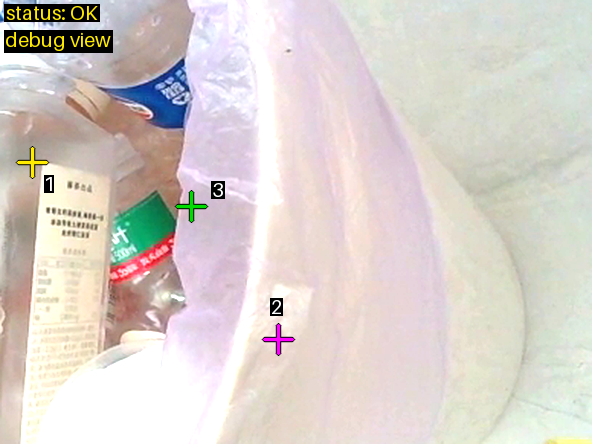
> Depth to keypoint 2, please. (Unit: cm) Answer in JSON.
{"estimate_cm": 10.0}
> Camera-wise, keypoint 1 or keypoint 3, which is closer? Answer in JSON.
{"estimate": "keypoint 3"}
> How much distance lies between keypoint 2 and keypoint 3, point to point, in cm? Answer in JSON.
{"estimate_cm": 2.8}
